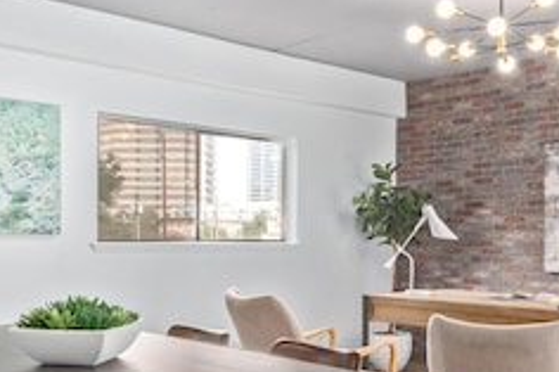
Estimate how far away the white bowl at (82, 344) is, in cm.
214.3
